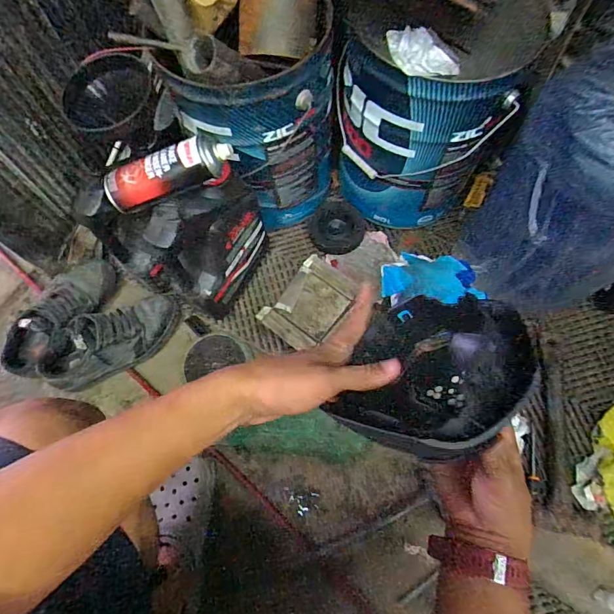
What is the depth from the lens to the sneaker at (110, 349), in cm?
81.2
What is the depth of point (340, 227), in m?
0.90
